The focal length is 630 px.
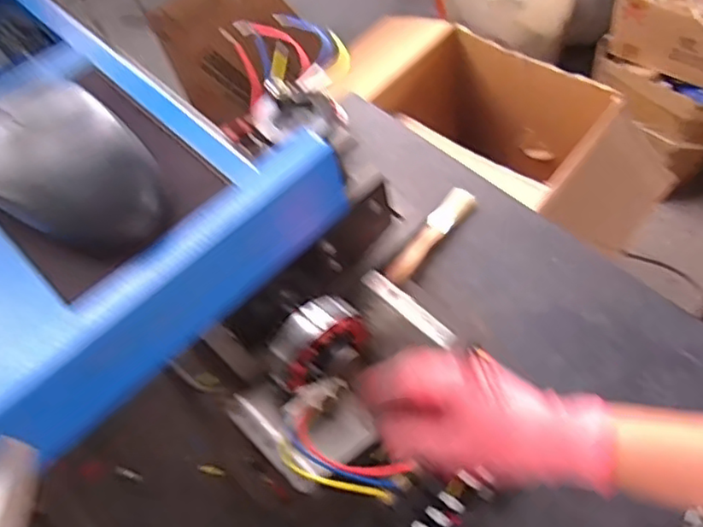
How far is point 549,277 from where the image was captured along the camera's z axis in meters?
0.631

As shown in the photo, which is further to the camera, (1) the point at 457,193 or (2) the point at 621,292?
(1) the point at 457,193

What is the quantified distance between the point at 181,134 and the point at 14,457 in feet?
0.486

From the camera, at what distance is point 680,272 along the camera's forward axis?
4.642ft

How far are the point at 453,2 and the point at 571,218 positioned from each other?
0.584 metres

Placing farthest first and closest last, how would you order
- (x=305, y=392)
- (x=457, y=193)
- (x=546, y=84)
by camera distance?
(x=546, y=84) > (x=457, y=193) > (x=305, y=392)

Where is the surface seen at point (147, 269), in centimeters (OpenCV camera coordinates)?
(-8.7, 0.2, 28.7)

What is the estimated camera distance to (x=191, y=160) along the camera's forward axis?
0.961 feet

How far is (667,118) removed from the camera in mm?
1334

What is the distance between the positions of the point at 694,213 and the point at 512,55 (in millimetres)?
621

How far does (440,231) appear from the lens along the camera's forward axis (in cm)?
67.7

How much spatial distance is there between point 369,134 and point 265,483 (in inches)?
16.24

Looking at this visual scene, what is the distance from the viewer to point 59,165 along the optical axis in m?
0.267

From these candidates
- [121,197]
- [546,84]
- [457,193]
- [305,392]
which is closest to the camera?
[121,197]

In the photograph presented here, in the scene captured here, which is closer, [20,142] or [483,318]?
[20,142]

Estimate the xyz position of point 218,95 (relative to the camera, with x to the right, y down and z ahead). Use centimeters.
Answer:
(-29.2, -38.3, 144.7)

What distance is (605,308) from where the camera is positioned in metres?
0.614

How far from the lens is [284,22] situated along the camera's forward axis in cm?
84.9

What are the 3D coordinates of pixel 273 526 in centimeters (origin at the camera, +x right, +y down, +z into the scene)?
(-6.2, 22.3, 55.9)

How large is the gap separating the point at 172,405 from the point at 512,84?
953 mm

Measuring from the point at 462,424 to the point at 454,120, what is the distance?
3.464 feet

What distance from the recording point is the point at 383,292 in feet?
1.923

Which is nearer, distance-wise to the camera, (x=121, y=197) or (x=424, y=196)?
(x=121, y=197)
